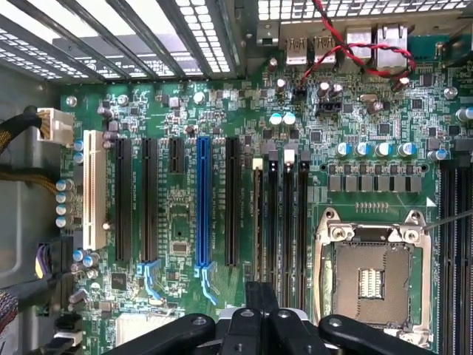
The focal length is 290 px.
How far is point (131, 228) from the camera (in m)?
0.22
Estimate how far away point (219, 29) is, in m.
0.14
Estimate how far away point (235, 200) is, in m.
0.20
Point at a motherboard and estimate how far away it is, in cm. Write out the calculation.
Pixel: (209, 186)
Endpoints: (59, 197), (440, 193)
Span in pixels = √((440 − 59)² + (197 − 193)²) = 381 px
Actual span ≈ 27.0 cm
Depth = focal length × actual span / span in pixels = 290 × 27.0 / 381 = 20.6 cm
